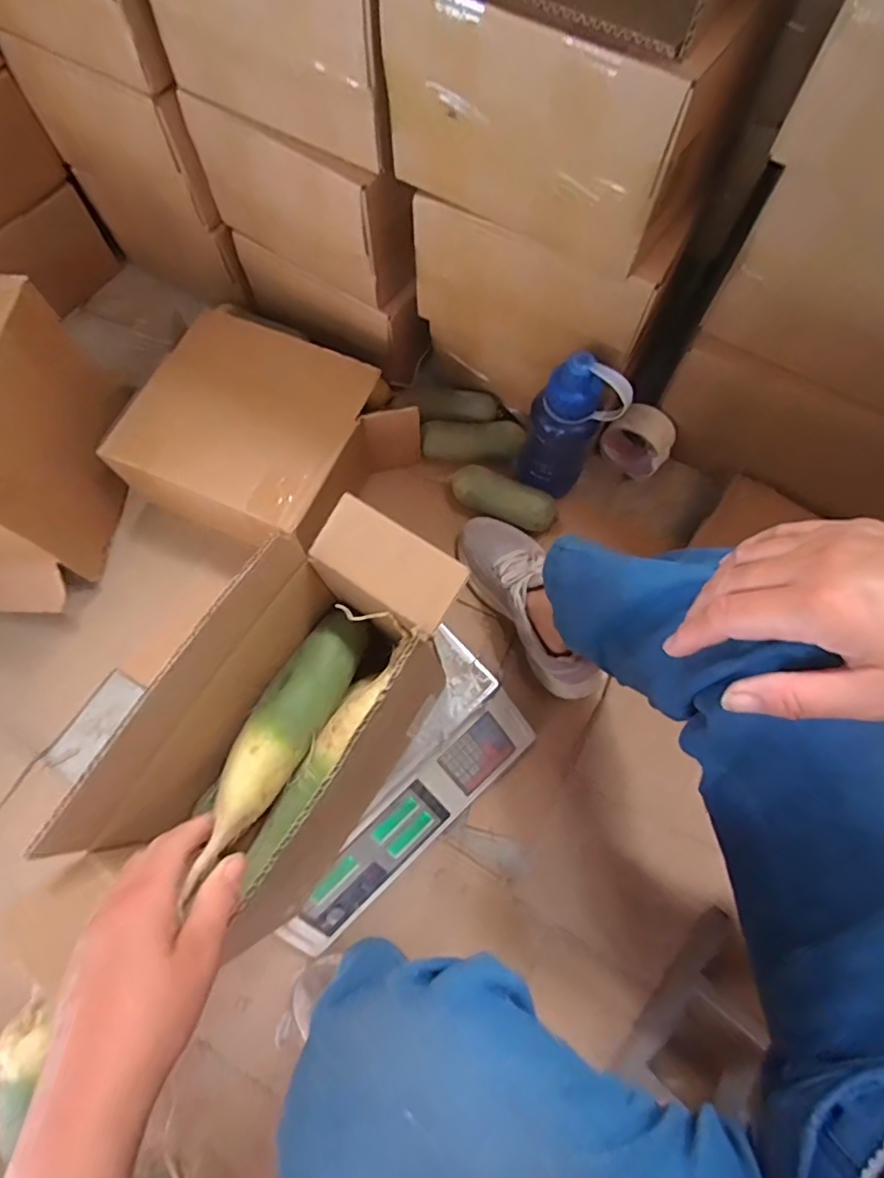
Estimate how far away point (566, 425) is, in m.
0.646
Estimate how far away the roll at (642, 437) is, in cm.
77.8
